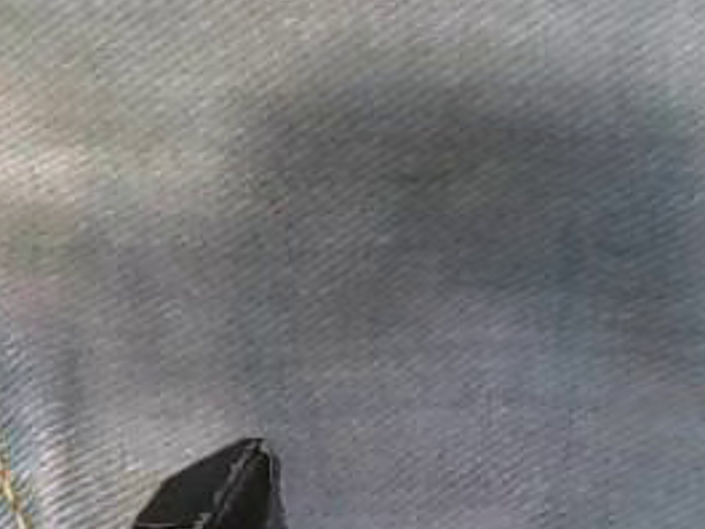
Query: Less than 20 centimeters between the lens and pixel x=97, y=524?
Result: yep
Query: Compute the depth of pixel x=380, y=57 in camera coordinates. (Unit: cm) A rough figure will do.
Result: Its depth is about 11 centimeters.
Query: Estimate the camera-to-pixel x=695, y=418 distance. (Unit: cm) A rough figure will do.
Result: I'd say 11 centimeters.
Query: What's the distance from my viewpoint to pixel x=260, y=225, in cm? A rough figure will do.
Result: I'd say 11 centimeters.
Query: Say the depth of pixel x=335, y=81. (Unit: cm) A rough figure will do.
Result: About 11 centimeters from the camera.
